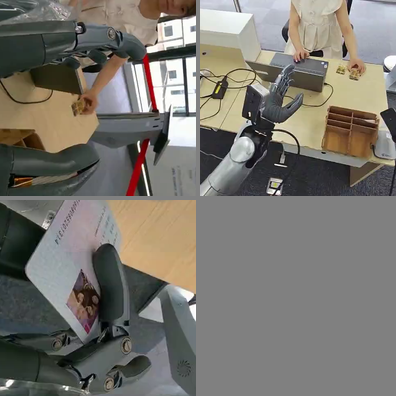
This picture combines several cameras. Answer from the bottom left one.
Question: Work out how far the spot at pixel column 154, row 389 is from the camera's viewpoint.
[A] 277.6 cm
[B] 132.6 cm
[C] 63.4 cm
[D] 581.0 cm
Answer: [A]

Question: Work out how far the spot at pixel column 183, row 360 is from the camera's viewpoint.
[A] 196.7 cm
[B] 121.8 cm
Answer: [B]

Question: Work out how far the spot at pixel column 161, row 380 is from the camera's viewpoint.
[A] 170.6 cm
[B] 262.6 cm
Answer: [B]

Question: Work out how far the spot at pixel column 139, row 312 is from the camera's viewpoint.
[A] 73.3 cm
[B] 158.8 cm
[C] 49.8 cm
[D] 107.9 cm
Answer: [B]

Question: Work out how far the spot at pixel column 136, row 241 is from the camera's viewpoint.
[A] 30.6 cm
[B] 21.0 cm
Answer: [A]

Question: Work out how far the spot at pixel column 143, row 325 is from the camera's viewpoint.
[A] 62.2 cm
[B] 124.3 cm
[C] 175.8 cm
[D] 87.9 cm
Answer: [C]

